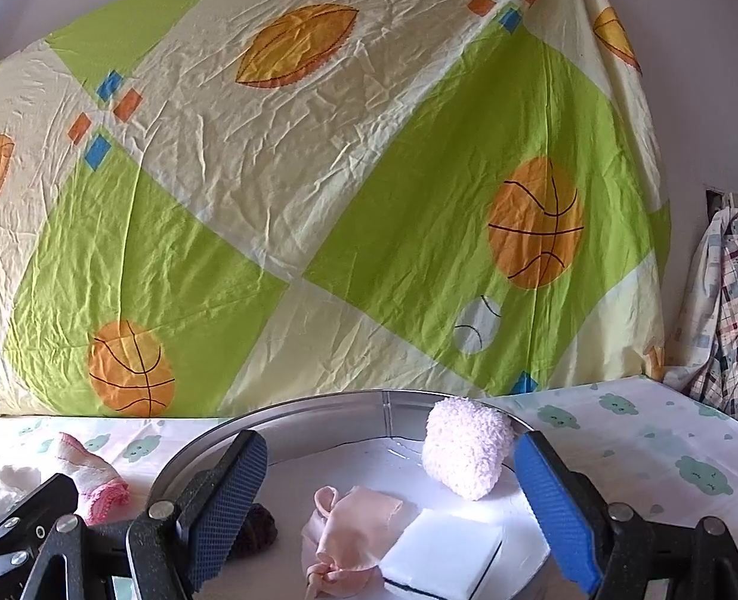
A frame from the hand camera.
Give the depth of the point at (482,102) relative to the camera.
389 millimeters
How far away from the viewer does the point at (305,416) sit?
332 millimeters
What distance separates the point at (378,342) from the camera?
441 millimeters
Please report the distance between the lens and the point at (607,181).
390 millimeters
